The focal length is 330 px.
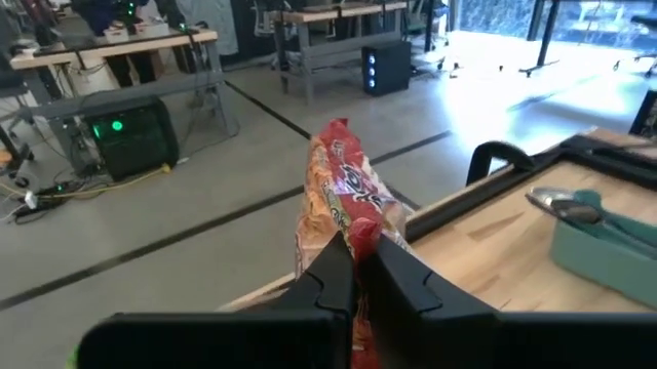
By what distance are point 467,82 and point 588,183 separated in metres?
3.735

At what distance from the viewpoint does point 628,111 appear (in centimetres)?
283.1

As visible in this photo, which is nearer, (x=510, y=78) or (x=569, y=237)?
(x=569, y=237)

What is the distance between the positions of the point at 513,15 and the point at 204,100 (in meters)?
4.164

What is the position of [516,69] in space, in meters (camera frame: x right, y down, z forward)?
(2.232, -1.425, 3.948)

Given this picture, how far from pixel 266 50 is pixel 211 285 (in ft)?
14.490

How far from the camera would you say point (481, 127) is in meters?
2.813

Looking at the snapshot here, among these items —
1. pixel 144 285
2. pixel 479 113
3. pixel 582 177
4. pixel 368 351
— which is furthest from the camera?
pixel 479 113

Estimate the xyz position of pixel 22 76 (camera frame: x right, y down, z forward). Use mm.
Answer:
(-2141, -776, 2285)

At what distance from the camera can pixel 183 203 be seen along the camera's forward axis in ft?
7.161

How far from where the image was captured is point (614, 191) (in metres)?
0.500

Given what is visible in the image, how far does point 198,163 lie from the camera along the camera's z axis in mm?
2662

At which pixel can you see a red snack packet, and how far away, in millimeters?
(344,200), 103 millimeters

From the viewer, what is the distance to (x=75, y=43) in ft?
7.515

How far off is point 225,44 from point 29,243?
12.353 feet

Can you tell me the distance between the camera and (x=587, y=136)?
2.002ft

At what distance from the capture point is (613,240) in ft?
1.139

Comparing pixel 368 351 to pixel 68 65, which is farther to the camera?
pixel 68 65
